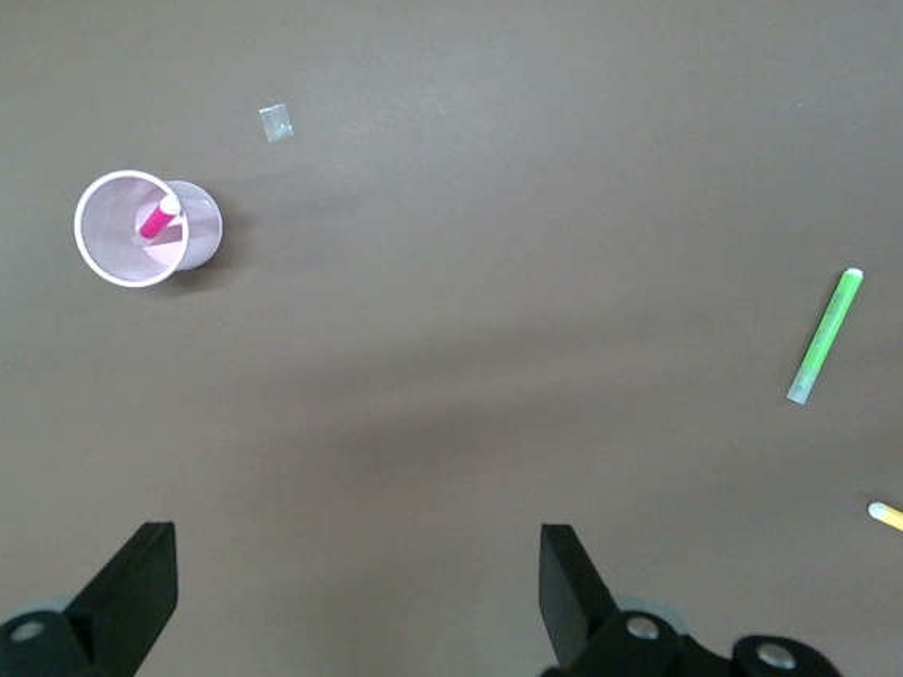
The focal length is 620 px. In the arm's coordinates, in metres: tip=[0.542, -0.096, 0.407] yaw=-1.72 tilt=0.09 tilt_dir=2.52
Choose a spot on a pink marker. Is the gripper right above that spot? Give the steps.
Pink marker: pixel (167, 210)
Spot straight below the gripper: (406, 297)
Offset right in the image ~ -0.190 m
Offset up in the image ~ 0.085 m
Image right, in the arm's axes = (cos(yaw), sin(yaw)) = (cos(-1.72), sin(-1.72)) = (-0.149, -0.989)
Image up, in the arm's axes = (-sin(yaw), cos(yaw)) = (0.989, -0.149)
Move = offset right * image right + offset up * image up = -0.190 * (-0.149, -0.989) + 0.085 * (0.989, -0.149) = (0.112, 0.175) m
Goal = tip + move = (0.542, -0.096) + (0.112, 0.175) = (0.654, 0.079) m
Length of the move = sqrt(0.112**2 + 0.175**2) = 0.208 m
Lined up (within 0.02 m)? 0.208 >= 0.02, so no
